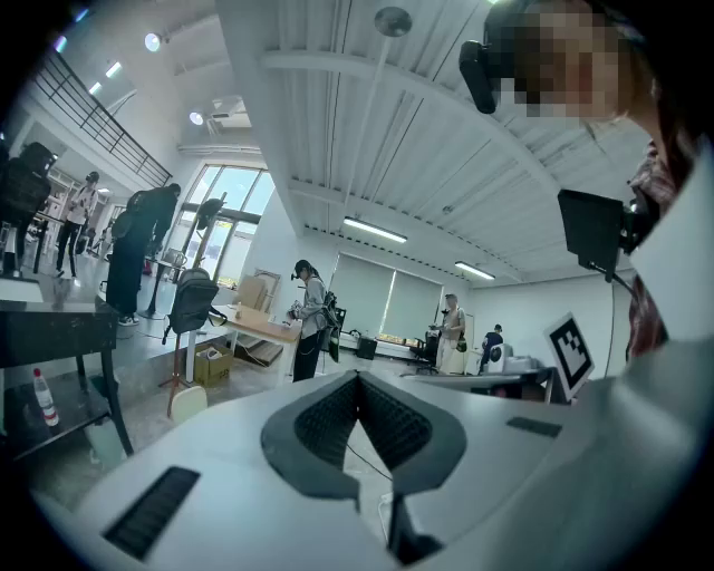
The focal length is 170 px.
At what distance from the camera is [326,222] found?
385.0 centimetres

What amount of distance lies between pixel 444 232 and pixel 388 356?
3404 mm

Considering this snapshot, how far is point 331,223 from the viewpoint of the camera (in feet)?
12.605

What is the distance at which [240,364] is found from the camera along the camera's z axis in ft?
6.310

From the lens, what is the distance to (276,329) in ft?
4.794

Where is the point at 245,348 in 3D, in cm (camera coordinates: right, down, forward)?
(-155.9, 88.5, 209.2)

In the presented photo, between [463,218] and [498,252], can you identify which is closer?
[463,218]

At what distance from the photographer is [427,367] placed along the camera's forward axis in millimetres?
3708

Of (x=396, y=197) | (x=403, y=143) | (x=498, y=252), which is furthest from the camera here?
(x=498, y=252)

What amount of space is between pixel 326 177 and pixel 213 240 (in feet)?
14.494

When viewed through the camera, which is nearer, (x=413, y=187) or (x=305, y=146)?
(x=305, y=146)

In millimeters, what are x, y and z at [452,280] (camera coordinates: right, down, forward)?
(3096, -205, 4905)

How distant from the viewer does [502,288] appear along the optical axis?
3759 mm

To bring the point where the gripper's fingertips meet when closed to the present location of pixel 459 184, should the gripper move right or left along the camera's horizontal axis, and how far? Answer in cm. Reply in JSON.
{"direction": "right", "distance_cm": 130.9}

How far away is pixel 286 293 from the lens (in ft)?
13.598

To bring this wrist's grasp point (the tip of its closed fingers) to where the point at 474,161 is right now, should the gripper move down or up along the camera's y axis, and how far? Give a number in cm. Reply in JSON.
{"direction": "up", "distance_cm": 141.8}

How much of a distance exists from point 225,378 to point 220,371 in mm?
202

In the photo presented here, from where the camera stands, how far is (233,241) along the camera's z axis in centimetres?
434.5

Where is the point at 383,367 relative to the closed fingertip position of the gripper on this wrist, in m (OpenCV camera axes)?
(0.628, 1.756, 3.422)

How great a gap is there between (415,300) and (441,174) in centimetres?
362.3

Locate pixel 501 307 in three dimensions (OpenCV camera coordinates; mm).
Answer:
(3907, 543, 3638)

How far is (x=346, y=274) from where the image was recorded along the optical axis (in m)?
4.554

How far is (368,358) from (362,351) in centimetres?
23.6

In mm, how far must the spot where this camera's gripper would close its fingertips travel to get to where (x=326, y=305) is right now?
1627

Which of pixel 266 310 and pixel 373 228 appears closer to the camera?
pixel 373 228

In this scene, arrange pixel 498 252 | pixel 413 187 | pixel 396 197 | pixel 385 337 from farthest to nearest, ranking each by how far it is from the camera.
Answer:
1. pixel 385 337
2. pixel 498 252
3. pixel 396 197
4. pixel 413 187

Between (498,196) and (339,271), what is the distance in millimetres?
3756
